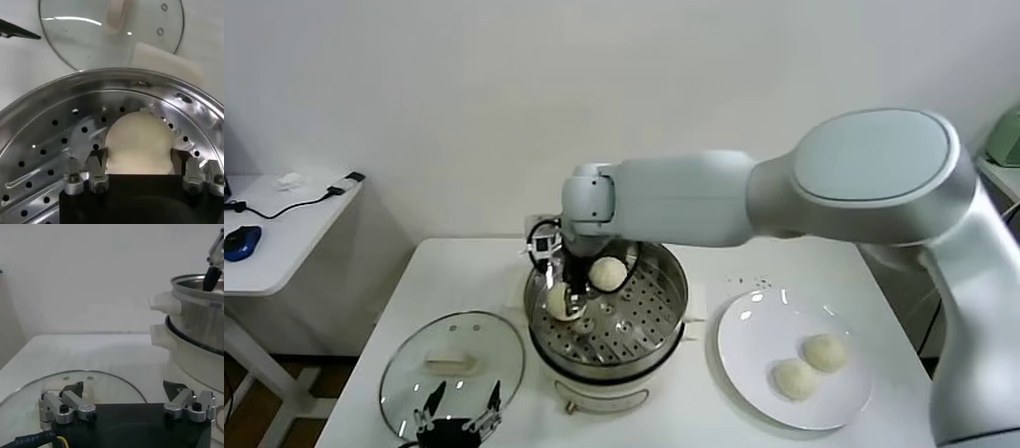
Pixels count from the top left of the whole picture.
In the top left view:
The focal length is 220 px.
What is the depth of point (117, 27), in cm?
39.0
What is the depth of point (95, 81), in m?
0.239
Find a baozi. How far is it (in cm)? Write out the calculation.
Location: (140, 143)
Edges: (105, 142), (173, 142)
Span in the image = 173 − 105 = 68 px
Actual span ≈ 7.1 cm
Depth = focal length × actual span / span in the image = 220 × 7.1 / 68 = 23.0 cm
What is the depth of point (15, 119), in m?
0.223
